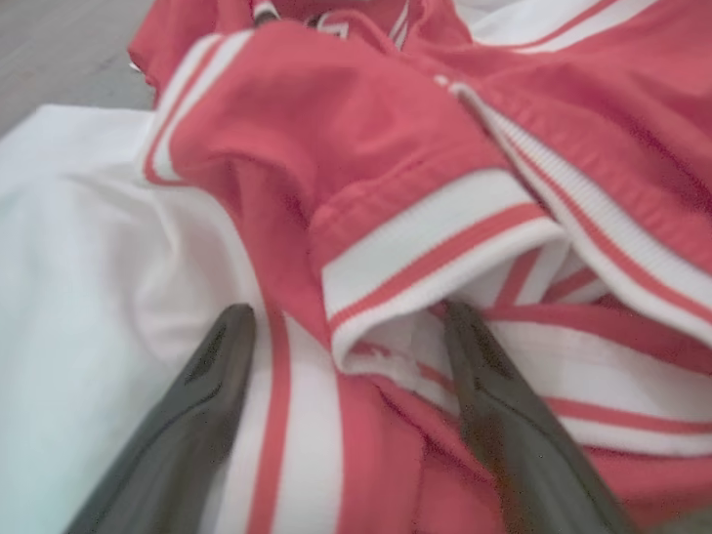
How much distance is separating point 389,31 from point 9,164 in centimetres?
11.9

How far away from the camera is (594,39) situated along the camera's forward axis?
151 millimetres

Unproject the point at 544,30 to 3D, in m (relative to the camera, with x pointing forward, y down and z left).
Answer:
(0.161, -0.079, -0.063)

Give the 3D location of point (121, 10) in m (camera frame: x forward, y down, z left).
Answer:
(1.148, -0.622, 0.567)

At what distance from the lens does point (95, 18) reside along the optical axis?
112.6cm

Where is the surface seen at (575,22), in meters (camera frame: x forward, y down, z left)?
(0.158, -0.080, -0.072)

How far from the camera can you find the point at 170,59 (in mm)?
148

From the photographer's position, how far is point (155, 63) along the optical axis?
0.15m

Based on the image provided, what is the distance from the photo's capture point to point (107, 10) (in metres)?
1.15

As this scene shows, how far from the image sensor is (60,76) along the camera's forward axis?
95.8cm

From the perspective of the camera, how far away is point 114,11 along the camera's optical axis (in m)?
1.14

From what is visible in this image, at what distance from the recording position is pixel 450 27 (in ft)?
0.49

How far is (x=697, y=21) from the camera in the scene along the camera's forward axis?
0.14m
